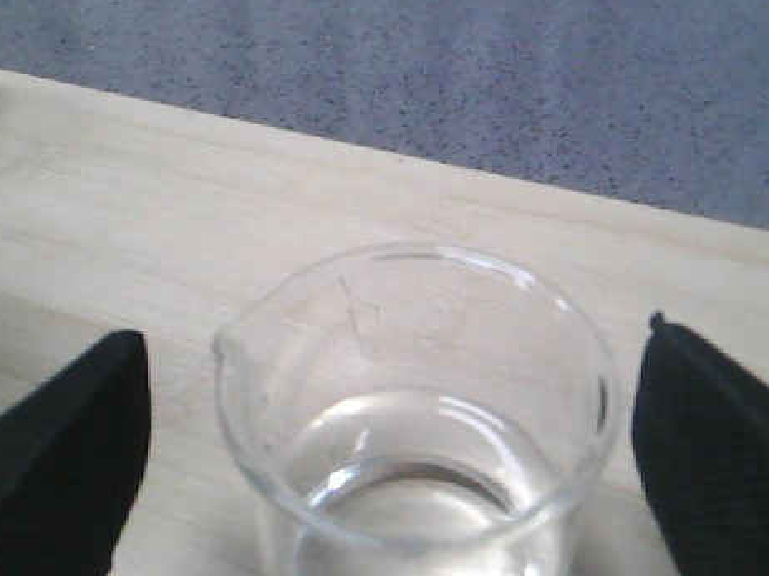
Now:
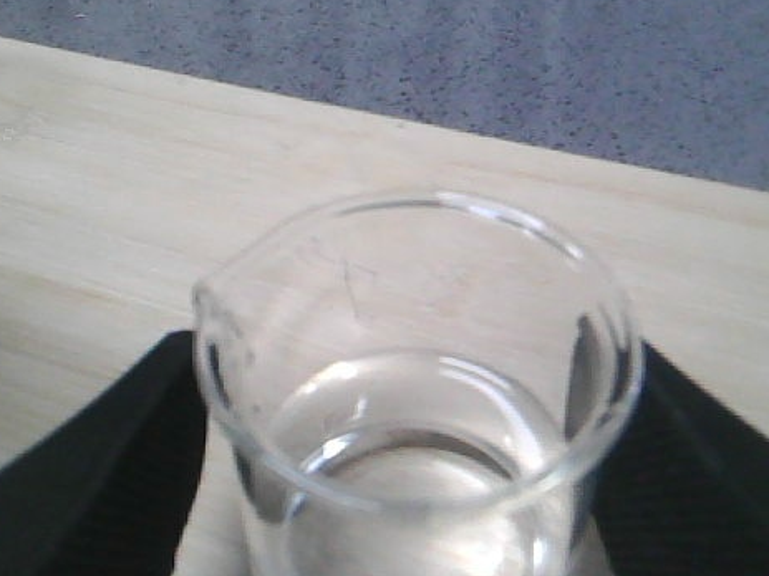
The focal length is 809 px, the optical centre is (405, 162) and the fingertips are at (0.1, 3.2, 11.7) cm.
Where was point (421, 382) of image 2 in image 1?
[421, 418]
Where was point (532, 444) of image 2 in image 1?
[524, 477]
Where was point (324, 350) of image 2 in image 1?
[330, 383]
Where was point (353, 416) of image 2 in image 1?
[357, 447]
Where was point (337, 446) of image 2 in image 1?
[341, 477]
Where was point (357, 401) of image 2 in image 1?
[360, 433]
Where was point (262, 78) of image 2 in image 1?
[268, 111]
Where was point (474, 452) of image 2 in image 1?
[470, 483]
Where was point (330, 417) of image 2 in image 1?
[335, 450]
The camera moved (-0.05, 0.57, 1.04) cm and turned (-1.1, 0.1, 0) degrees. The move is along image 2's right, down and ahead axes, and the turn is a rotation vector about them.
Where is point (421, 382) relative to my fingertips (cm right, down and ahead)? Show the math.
Match in image 1: (421, 418)
Lens distortion: small
With the camera's turn undone = (421, 418) rotated by (1.1, -0.1, 0) degrees = (419, 401)
Shift in y = 401 − 382 = 19 px
Pixels from centre = 401 − 162 = 239 px
Depth = (focal length × move down − pixels from centre × move ahead) ÷ shift = (809 × 0.57 − 239 × 1.04) ÷ 19 = (461.13 − 248.56) ÷ 19 = 212.57 ÷ 19 = 11.2 cm
Right of the camera = (x − centre x) × depth ÷ focal length = (421 − 405) × 11.2 ÷ 809 = 0.2 cm
Down from the camera = (y − centre y) × depth ÷ focal length = (382 − 162) × 11.2 ÷ 809 = 3.0 cm
From the fingertips = (right, down, depth) − fingertips = (0.2, 3.0, 11.2) − (0.1, 3.2, 11.7) = (0.1, -0.2, -0.5) cm
Between the fingers? yes
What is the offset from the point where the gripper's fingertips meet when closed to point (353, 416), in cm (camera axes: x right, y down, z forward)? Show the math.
Match in image 1: (357, 447)
Lens distortion: small
With the camera's turn undone = (357, 447) rotated by (1.1, -0.1, 0) degrees = (356, 430)
Shift in y = 430 − 416 = 14 px
Pixels from centre = 430 − 162 = 268 px
Depth = (focal length × move down − pixels from centre × move ahead) ÷ shift = (809 × 0.57 − 268 × 1.04) ÷ 14 = (461.13 − 278.72) ÷ 14 = 182.41 ÷ 14 = 13.0 cm
Right of the camera = (x − centre x) × depth ÷ focal length = (353 − 405) × 13.0 ÷ 809 = -0.8 cm
Down from the camera = (y − centre y) × depth ÷ focal length = (416 − 162) × 13.0 ÷ 809 = 4.1 cm
From the fingertips = (right, down, depth) − fingertips = (-0.8, 4.1, 13.0) − (0.1, 3.2, 11.7) = (-0.9, 0.9, 1.3) cm
Between the fingers? maybe
